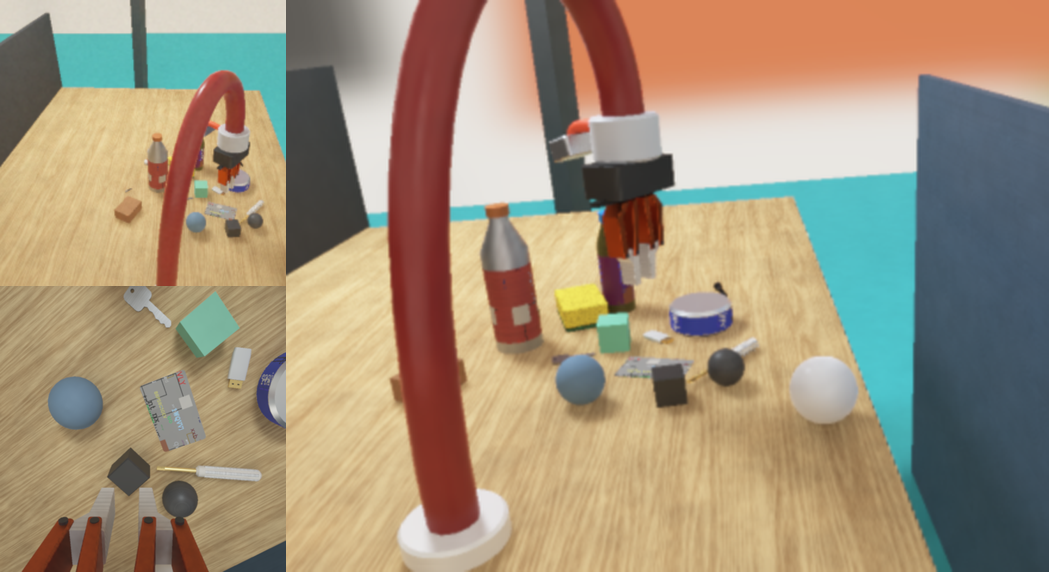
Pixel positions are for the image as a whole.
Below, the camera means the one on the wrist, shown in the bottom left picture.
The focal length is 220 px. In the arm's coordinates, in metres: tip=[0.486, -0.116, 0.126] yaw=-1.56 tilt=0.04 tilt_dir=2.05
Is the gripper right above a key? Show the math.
Key: pixel (143, 302)
Where the gripper would land: (138, 438)
Error right in the image ≈ 0.007 m
Error up in the image ≈ 0.148 m
Image right, in the arm's axes = (cos(yaw), sin(yaw)) = (cos(-1.56), sin(-1.56)) = (0.011, -1.000)
Image up, in the arm's axes = (-sin(yaw), cos(yaw)) = (1.000, 0.011)
Move = error right × image right + error up × image up = 0.007 × (0.011, -1.000) + 0.148 × (1.000, 0.011) = (0.148, -0.005) m
Target = tip + move = (0.486, -0.116) + (0.148, -0.005) = (0.634, -0.121) m
Length of the move = √(0.148² + (-0.005)²) = 0.148 m
Lined up (within 0.02 m)? 0.148 ≥ 0.02, so no
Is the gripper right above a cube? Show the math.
Cube: pixel (129, 472)
Where the gripper would land: (138, 438)
Error right in the image ≈ -0.007 m
Error up in the image ≈ -0.028 m
Image right, in the arm's axes = (cos(yaw), sin(yaw)) = (cos(-1.56), sin(-1.56)) = (0.011, -1.000)
Image up, in the arm's axes = (-sin(yaw), cos(yaw)) = (1.000, 0.011)
Move = error right × image right + error up × image up = -0.007 × (0.011, -1.000) + (-0.028) × (1.000, 0.011) = (-0.028, 0.007) m
Target = tip + move = (0.486, -0.116) + (-0.028, 0.007) = (0.458, -0.109) m
Length of the move = √((-0.028)² + 0.007²) = 0.029 m
Lined up (within 0.02 m)? 0.029 ≥ 0.02, so no
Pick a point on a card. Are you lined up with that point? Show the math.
Card: pixel (173, 410)
Where the gripper would land: (138, 438)
Error right in the image ≈ 0.041 m
Error up in the image ≈ 0.035 m
Image right, in the arm's axes = (cos(yaw), sin(yaw)) = (cos(-1.56), sin(-1.56)) = (0.011, -1.000)
Image up, in the arm's axes = (-sin(yaw), cos(yaw)) = (1.000, 0.011)
Move = error right × image right + error up × image up = 0.041 × (0.011, -1.000) + 0.035 × (1.000, 0.011) = (0.035, -0.041) m
Target = tip + move = (0.486, -0.116) + (0.035, -0.041) = (0.521, -0.157) m
Length of the move = √(0.035² + (-0.041)²) = 0.054 m
Lined up (within 0.02 m)? 0.054 ≥ 0.02, so no
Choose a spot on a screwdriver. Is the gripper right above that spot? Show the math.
Screwdriver: pixel (219, 472)
Where the gripper would land: (138, 438)
Error right in the image ≈ 0.098 m
Error up in the image ≈ -0.037 m
Image right, in the arm's axes = (cos(yaw), sin(yaw)) = (cos(-1.56), sin(-1.56)) = (0.011, -1.000)
Image up, in the arm's axes = (-sin(yaw), cos(yaw)) = (1.000, 0.011)
Move = error right × image right + error up × image up = 0.098 × (0.011, -1.000) + (-0.037) × (1.000, 0.011) = (-0.036, -0.098) m
Target = tip + move = (0.486, -0.116) + (-0.036, -0.098) = (0.450, -0.214) m
Length of the move = √((-0.036)² + (-0.098)²) = 0.104 m
Lined up (within 0.02 m)? 0.104 ≥ 0.02, so no
